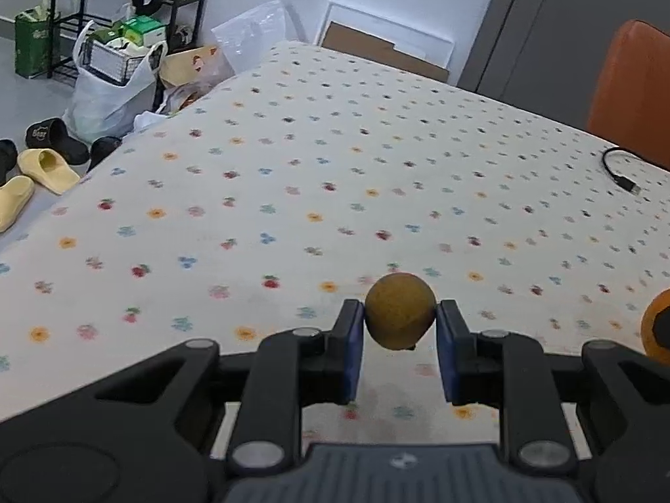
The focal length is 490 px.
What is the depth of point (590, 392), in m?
0.086
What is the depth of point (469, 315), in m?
0.224
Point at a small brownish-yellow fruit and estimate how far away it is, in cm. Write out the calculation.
Location: (399, 311)
Opposite edges: (375, 340), (421, 279)
Apparent span = √((421 − 375)² + (340 − 279)²) = 76 px
True span ≈ 2.3 cm
Depth = focal length × true span ÷ apparent span = 490 × 2.3 ÷ 76 = 14.8 cm
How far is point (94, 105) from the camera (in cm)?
129.6
